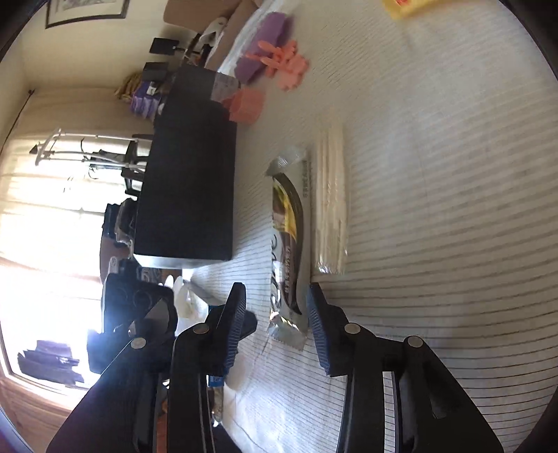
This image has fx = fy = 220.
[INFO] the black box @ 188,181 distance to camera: 24.6cm
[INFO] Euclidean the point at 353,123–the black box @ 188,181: 20.1cm
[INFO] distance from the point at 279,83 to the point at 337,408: 29.8cm
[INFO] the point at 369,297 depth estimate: 10.2cm
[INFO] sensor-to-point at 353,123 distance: 11.8cm
